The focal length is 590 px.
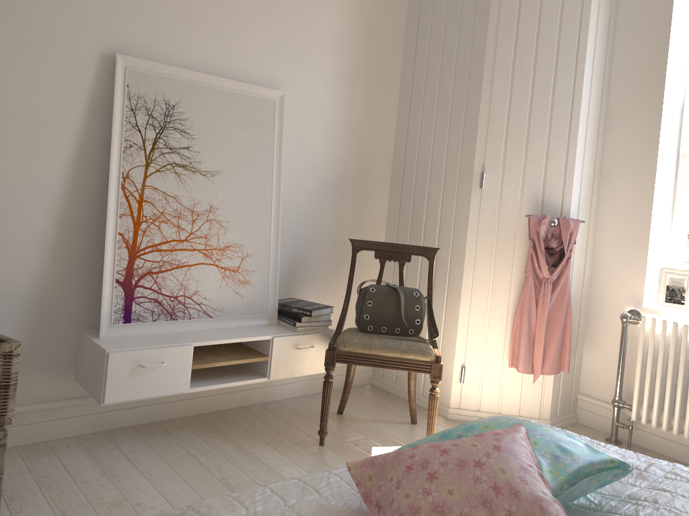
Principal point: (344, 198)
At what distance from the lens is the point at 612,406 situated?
3113 mm

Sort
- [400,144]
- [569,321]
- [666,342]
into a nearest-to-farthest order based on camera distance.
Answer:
[666,342], [569,321], [400,144]

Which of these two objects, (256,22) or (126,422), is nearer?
(126,422)

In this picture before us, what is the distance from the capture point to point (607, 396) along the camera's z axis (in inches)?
124

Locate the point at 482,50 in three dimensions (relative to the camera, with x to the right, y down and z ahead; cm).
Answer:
(73, -79, 314)

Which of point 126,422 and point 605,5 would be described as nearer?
point 126,422

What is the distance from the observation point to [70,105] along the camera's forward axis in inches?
94.1

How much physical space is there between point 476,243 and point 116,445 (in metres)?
1.93

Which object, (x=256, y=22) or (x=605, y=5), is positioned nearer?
(x=256, y=22)

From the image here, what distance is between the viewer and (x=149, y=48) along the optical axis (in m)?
2.58

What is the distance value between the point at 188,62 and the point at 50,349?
135cm

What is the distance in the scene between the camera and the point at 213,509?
1.09 m

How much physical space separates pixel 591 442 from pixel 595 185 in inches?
76.1

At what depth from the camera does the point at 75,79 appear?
240 centimetres

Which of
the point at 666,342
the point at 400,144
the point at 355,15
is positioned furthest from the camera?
the point at 400,144

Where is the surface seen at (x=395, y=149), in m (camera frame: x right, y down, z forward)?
(0.31, -0.29, 3.58)

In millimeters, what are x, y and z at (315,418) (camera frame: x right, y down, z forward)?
(-141, 1091, 2931)

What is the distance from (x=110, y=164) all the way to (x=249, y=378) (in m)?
1.11

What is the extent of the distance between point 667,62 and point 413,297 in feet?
5.89

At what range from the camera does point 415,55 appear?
3520 mm

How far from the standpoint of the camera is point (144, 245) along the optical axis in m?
2.51

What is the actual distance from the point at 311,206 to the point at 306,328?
26.9 inches

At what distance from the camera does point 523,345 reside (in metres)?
3.01
